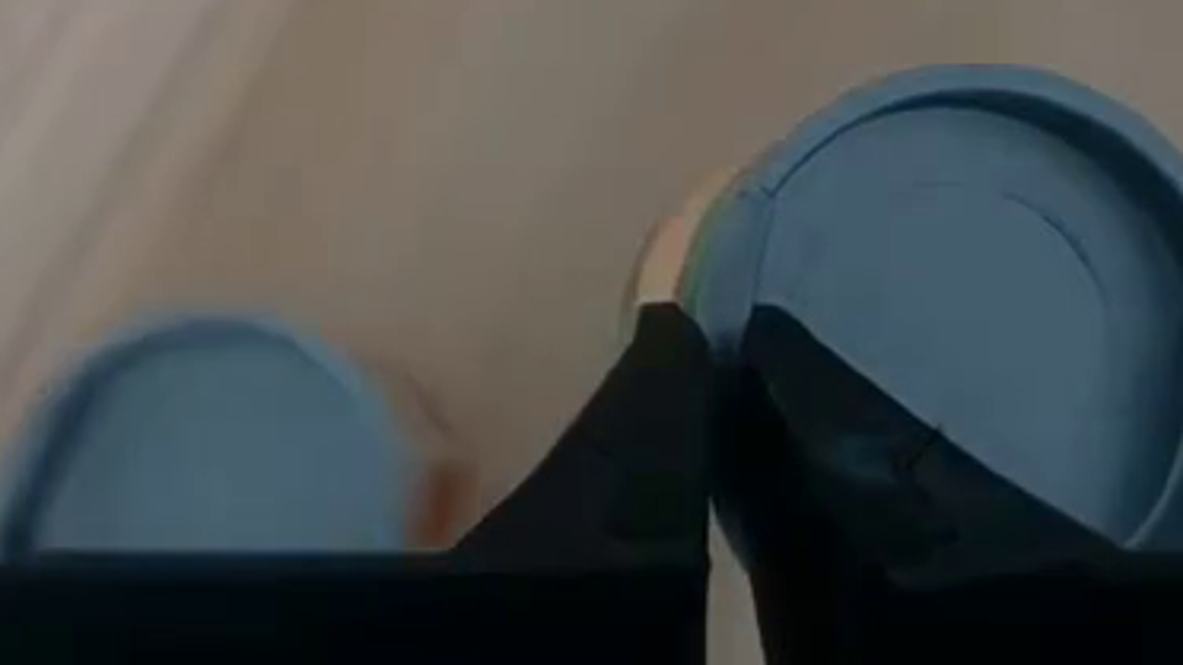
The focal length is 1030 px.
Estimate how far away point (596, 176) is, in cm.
22.2
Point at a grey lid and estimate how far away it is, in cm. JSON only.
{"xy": [211, 443], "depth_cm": 15.8}
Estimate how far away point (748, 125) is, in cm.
22.5
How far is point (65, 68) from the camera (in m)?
0.28
